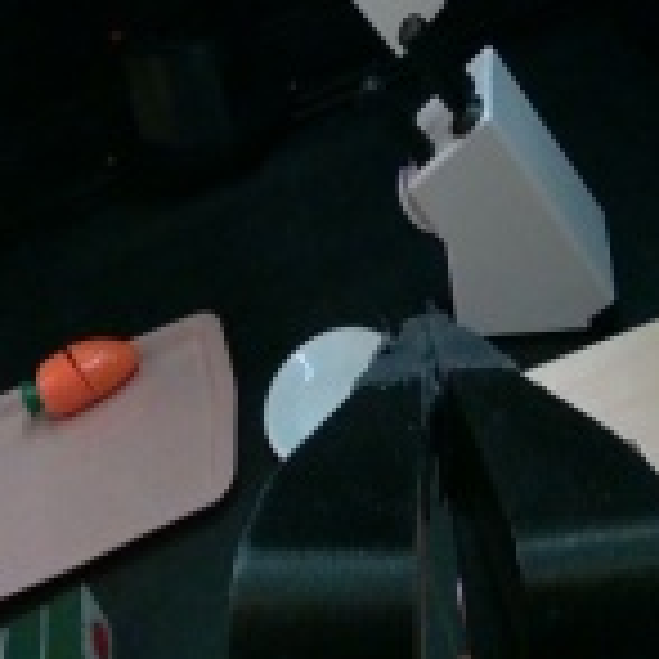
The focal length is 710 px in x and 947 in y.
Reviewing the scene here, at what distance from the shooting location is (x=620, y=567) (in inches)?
2.83

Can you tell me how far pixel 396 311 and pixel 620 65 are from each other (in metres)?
0.339

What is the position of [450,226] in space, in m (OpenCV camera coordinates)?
(0.078, -0.050, 0.446)

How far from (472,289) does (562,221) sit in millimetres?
69

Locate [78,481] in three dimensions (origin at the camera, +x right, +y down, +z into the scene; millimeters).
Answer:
(-174, 79, 516)

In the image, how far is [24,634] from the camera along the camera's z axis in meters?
0.396

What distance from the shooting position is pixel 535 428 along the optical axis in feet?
0.313

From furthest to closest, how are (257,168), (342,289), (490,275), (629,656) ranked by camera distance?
(257,168)
(342,289)
(490,275)
(629,656)

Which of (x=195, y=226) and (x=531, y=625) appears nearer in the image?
(x=531, y=625)

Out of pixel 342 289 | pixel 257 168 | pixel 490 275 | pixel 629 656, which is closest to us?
pixel 629 656

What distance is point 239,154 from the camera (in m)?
0.732

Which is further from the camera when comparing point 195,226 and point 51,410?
point 195,226

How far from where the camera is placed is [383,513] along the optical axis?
82mm

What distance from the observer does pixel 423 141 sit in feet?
1.435

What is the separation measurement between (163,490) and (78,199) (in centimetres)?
37.7

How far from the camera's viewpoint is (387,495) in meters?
0.085

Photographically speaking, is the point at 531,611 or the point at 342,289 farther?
the point at 342,289

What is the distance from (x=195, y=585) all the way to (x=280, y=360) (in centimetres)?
14.7

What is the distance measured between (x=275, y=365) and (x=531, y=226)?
0.684 feet

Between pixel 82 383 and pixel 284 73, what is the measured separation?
0.348m

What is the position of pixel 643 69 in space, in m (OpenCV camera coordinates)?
(0.312, -0.194, 0.663)

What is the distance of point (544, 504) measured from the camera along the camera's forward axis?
81 millimetres

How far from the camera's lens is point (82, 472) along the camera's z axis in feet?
1.706
